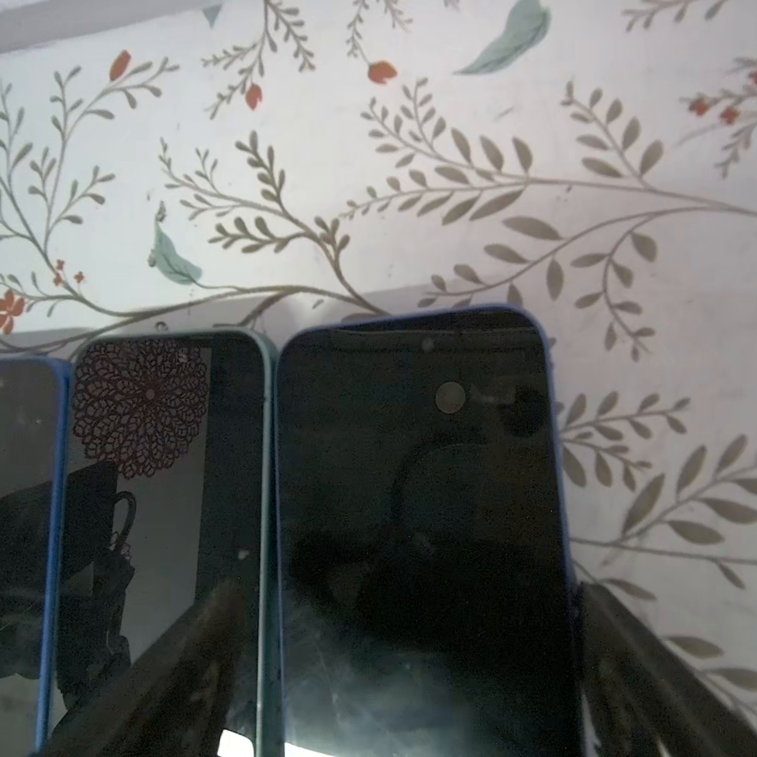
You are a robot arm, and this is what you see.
What is the Euclidean distance from the gripper fingertips to the teal-edged phone at 166,503?
~7.3 cm
